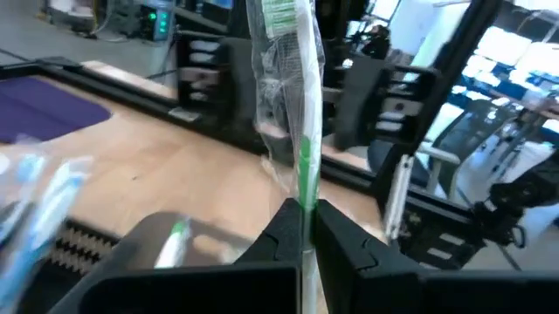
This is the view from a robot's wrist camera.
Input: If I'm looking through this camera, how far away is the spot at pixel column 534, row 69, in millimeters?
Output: Somewhere near 3745 mm.
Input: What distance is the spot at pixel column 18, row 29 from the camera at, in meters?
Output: Close to 2.992 m.
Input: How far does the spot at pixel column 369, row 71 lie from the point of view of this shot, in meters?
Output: I'd say 0.181 m.
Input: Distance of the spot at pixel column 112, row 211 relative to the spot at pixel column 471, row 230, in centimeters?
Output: roughly 61.3 cm
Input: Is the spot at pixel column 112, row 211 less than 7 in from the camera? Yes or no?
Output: no
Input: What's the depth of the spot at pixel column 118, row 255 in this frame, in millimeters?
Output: Depth: 202 mm.
